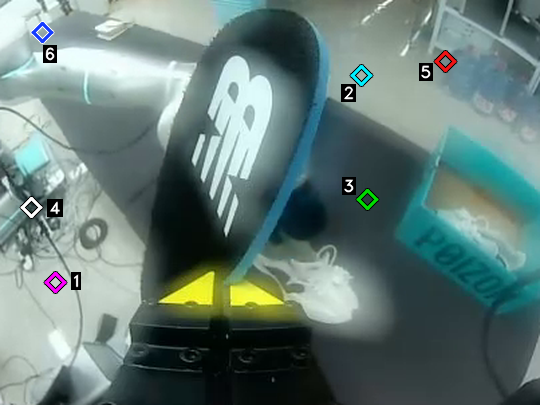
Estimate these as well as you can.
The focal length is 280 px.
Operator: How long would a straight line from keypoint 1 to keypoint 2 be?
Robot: 2.68 meters
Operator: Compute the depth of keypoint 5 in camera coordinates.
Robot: 2.25 meters
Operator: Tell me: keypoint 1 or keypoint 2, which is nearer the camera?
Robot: keypoint 1
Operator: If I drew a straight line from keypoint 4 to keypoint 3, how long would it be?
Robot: 1.98 meters
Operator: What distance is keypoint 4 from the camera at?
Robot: 1.42 meters
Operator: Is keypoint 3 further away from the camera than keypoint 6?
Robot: nope
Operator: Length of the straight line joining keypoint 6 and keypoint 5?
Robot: 3.86 meters
